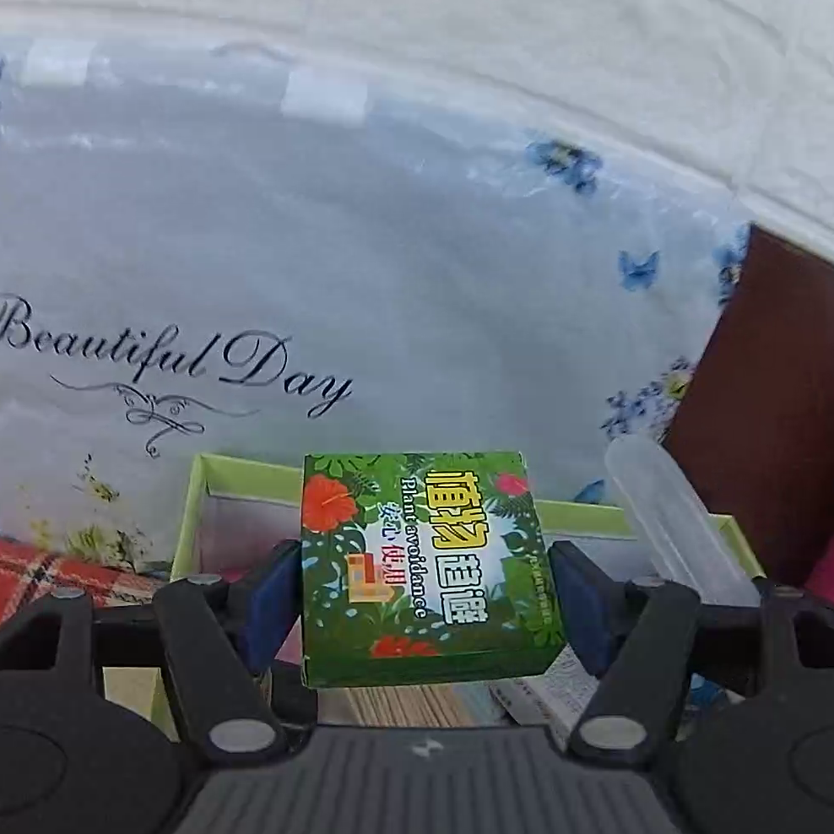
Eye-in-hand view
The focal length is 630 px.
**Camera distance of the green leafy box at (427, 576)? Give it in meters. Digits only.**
0.134

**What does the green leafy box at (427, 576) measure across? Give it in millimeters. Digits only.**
55

